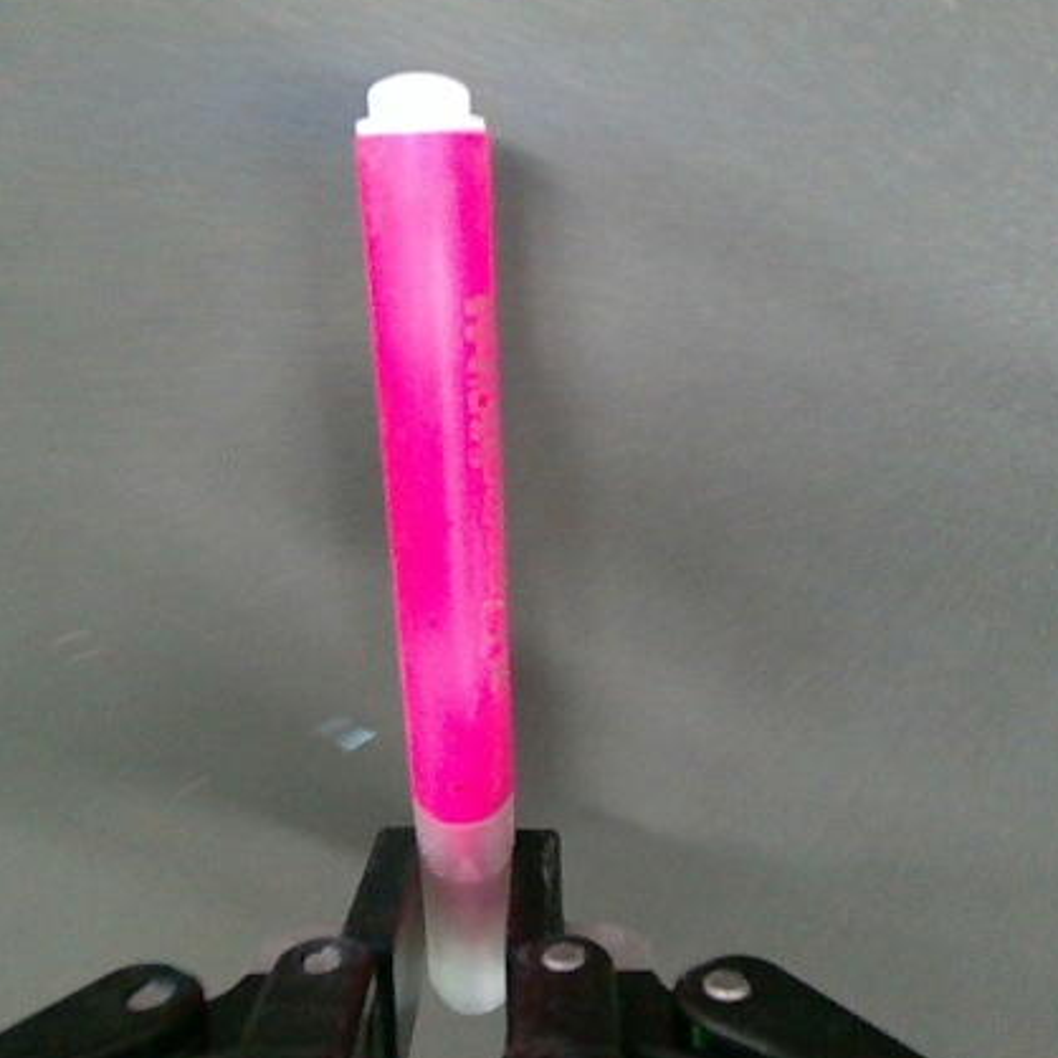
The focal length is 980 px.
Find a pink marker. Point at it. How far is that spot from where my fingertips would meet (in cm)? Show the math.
Where the fingertips would meet: at (470, 931), depth ≈ 16.4 cm
Pink marker: at (418, 137), depth ≈ 11.2 cm
Forward = object depth − fingertip depth = 11.2 − 16.4 = -5.2 cm
Right of the fingertips ≈ -0.3 cm
Down from the fingertips ≈ -11.1 cm
Total distance = √(forward² + right² + down²) = √((-5.2)² + (-0.3)² + (-11.1)²) = 12.3 cm
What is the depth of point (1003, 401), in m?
0.142
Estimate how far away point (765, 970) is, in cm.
11.2
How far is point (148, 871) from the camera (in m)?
0.195
